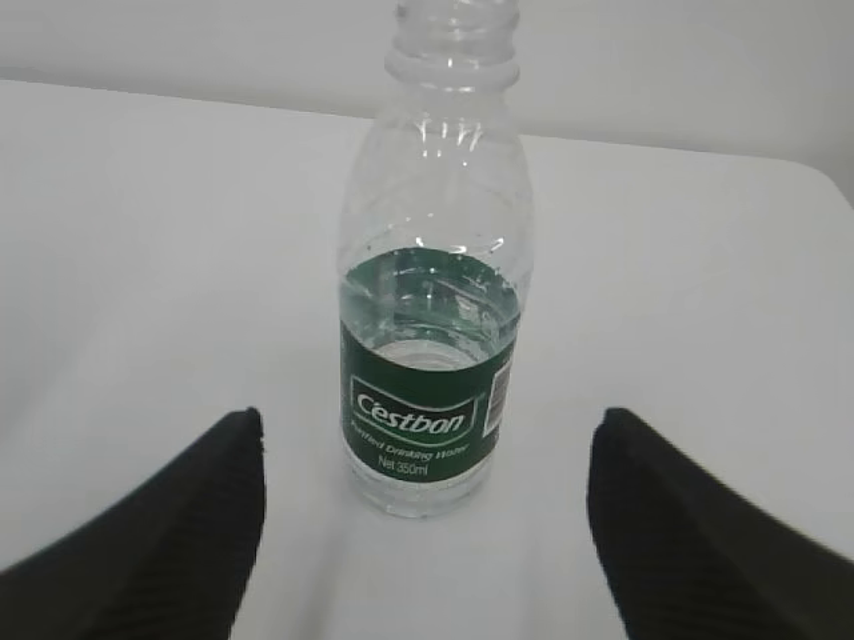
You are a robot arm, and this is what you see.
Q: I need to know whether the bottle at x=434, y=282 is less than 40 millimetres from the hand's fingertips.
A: no
